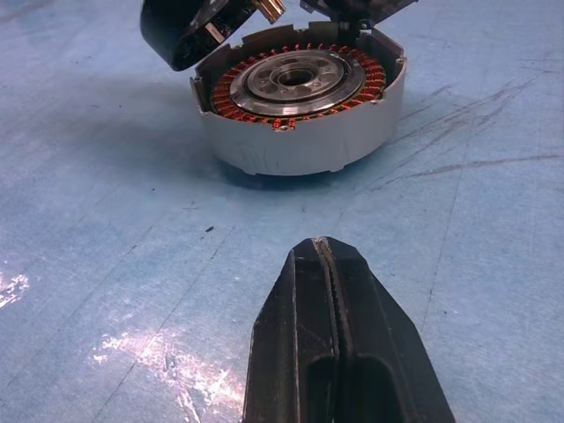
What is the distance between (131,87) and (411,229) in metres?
0.21

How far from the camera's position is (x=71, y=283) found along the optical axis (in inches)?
5.17

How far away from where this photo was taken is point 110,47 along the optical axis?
11.71 inches

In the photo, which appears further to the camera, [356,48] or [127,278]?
[356,48]

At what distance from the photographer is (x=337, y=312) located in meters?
0.07

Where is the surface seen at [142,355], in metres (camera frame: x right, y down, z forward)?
(-0.042, 0.045, 0.109)

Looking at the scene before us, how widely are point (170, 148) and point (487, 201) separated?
148mm

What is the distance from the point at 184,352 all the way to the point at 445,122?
0.498 ft

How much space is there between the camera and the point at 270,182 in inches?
6.07

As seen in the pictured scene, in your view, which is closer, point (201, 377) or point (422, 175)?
point (201, 377)

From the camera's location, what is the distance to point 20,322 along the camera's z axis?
123 millimetres

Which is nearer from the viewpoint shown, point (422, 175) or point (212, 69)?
point (422, 175)

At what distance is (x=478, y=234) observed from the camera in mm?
122

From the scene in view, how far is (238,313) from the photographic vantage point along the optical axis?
11.4 centimetres

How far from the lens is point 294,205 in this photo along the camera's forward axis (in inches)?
5.63

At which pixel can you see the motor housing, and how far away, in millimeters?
(304,145), 130 millimeters

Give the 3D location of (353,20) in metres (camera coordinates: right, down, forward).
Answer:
(0.037, -0.094, 0.170)

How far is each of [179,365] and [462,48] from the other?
23.4 centimetres
